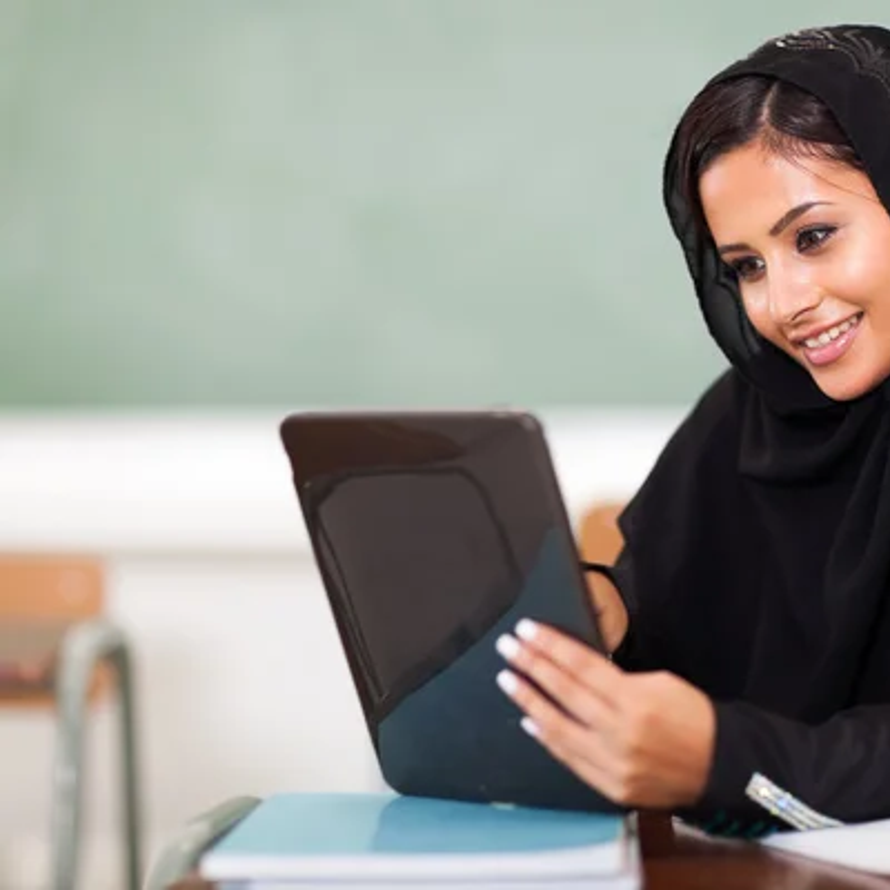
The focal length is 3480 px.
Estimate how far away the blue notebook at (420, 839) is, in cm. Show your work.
Opposite edges: (221, 839), (635, 839)
Actual size ≈ 23.0 cm
Apparent size = 635 - 221 = 414 px
Depth = focal length · actual size / apparent size = 3480 · 23.0 / 414 = 193.3 cm
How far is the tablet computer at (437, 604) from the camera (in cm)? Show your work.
Opposite edges: (405, 413), (517, 804)
Actual size ≈ 23.8 cm
Apparent size = √((517 - 405)² + (804 - 413)²) = 407 px
Depth = focal length · actual size / apparent size = 3480 · 23.8 / 407 = 203.5 cm
